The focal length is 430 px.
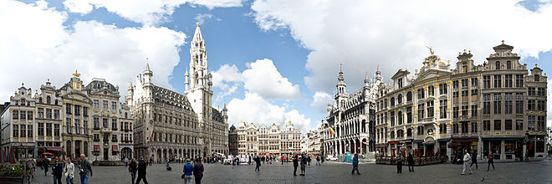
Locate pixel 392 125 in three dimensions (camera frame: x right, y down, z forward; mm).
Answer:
(19189, 5433, 70812)

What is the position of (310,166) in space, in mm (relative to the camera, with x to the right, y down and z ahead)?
(4441, 9471, 55094)

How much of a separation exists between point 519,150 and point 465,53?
1398 cm

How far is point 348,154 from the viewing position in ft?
212

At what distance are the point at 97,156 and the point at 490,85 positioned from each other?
5972cm

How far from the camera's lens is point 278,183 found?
25609mm

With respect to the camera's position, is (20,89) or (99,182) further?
(20,89)

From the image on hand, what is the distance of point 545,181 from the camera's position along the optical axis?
22.5m

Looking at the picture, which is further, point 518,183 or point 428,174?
point 428,174

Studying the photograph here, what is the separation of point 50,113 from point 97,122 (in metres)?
9.41

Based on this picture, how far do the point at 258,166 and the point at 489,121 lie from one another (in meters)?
32.6

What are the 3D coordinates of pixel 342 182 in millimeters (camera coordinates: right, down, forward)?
(3822, 5216, 24750)

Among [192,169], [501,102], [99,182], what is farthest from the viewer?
[501,102]

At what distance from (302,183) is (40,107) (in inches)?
1982

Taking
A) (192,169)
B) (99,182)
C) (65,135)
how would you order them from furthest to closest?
(65,135) > (99,182) > (192,169)

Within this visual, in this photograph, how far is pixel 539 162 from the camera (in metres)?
43.5

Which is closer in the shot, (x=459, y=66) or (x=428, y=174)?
(x=428, y=174)

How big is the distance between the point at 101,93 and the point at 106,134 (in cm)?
693

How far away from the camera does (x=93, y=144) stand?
70000 millimetres

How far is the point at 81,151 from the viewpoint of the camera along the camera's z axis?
6750 centimetres

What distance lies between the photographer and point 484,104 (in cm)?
5541

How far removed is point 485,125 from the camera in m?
55.5

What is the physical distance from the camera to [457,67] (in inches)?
2307
